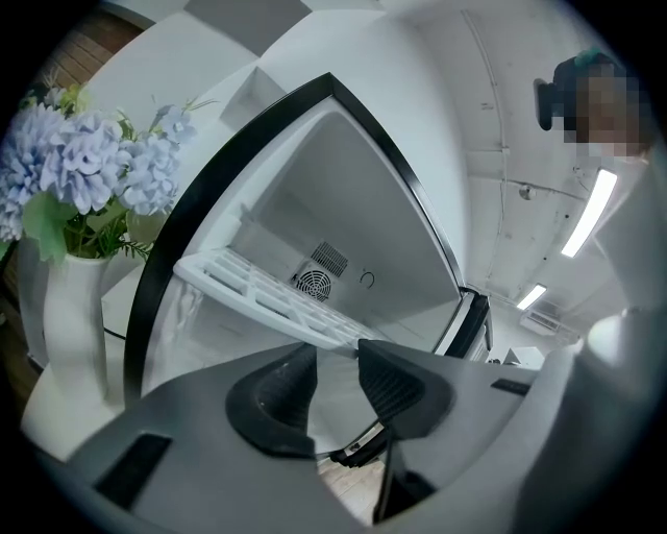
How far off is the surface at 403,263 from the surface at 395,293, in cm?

Looks like 12.5 cm.

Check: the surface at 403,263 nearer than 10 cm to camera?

No.

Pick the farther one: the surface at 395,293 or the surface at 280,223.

The surface at 395,293 is further away.

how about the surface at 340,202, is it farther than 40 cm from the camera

No.

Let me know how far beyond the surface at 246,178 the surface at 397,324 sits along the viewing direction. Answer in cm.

That's about 24.0 cm.

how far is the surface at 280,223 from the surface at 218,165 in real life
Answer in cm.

Roughly 21.2 cm in a straight line.

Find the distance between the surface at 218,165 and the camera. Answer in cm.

The camera is 7.0 cm from the surface at 218,165.

